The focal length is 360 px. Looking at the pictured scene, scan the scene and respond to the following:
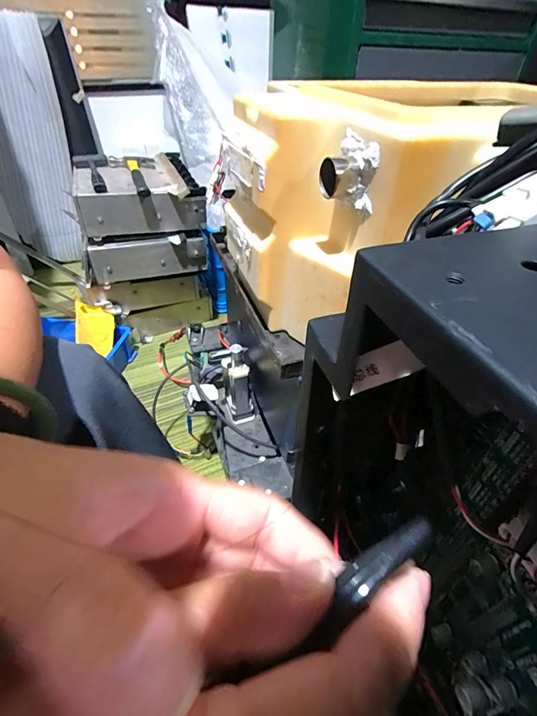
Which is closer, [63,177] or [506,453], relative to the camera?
[506,453]

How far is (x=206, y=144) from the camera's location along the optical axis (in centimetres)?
136.9

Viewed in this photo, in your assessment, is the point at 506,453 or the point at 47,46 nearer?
the point at 506,453

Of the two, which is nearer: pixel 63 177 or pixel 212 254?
pixel 212 254

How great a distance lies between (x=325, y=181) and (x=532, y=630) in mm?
302

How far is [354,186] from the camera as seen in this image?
0.963 feet

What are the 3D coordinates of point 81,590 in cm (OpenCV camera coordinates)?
(-3.3, 4.1, 6.3)

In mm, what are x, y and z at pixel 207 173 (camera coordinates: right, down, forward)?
(-238, -717, 1399)

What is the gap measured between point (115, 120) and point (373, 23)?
1.02 m

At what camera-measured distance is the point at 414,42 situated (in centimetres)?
91.2

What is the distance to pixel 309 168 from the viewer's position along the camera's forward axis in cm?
30.6

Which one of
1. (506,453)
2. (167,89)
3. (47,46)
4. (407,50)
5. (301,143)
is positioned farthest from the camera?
(167,89)

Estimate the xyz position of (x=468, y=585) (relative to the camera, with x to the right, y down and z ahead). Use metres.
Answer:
(0.076, 0.086, 0.136)

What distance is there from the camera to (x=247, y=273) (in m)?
0.41

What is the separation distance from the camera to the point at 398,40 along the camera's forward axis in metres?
0.92

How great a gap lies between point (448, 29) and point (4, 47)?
1264mm

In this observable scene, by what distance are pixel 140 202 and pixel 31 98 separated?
76.9 cm

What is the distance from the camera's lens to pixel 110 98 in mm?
1389

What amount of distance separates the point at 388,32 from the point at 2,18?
1106 millimetres

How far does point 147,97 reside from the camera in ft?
4.53

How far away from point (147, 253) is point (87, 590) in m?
0.85

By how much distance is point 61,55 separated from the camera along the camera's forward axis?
3.816 feet

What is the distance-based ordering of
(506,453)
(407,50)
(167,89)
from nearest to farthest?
(506,453) → (407,50) → (167,89)
